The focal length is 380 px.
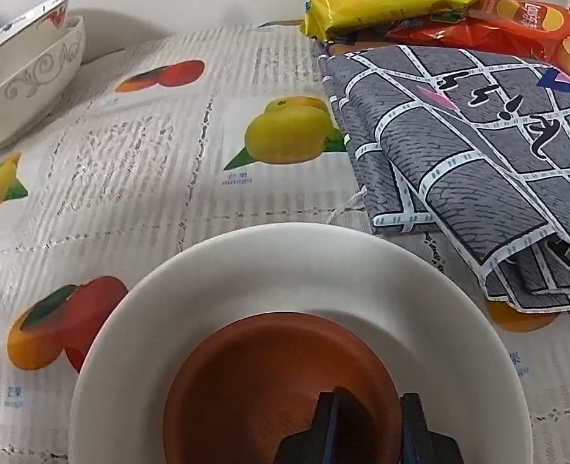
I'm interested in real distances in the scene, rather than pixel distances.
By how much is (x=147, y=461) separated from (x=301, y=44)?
34.6 cm

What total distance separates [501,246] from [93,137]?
28.0cm

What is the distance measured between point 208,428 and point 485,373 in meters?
0.085

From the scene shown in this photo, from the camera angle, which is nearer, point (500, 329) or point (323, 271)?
point (323, 271)

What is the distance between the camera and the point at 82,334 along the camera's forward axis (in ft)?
0.530

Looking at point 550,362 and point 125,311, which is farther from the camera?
point 550,362

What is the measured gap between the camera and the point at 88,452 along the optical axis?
78 millimetres

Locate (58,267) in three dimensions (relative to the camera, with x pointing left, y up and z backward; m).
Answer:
(0.132, -0.013, -0.189)

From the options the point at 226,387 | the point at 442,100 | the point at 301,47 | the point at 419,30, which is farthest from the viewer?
the point at 301,47

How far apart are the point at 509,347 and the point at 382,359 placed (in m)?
0.072

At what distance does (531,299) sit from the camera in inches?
5.12

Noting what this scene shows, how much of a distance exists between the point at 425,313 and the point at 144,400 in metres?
0.087

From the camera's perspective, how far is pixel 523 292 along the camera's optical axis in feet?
0.434

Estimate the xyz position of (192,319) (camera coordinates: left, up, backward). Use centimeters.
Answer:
(2.9, -2.5, -11.1)

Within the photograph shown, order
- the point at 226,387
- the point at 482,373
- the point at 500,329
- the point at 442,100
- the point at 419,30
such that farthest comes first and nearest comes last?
the point at 419,30
the point at 442,100
the point at 500,329
the point at 226,387
the point at 482,373

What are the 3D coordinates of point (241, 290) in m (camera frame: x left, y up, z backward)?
(0.013, -0.018, -0.115)

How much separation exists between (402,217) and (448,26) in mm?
221

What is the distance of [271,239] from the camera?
112 mm

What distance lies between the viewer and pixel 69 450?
0.076 meters

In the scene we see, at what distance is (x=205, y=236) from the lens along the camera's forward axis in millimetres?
189

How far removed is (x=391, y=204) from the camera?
6.42 inches

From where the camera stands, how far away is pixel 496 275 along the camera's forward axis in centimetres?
13.3

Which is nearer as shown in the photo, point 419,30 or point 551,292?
point 551,292
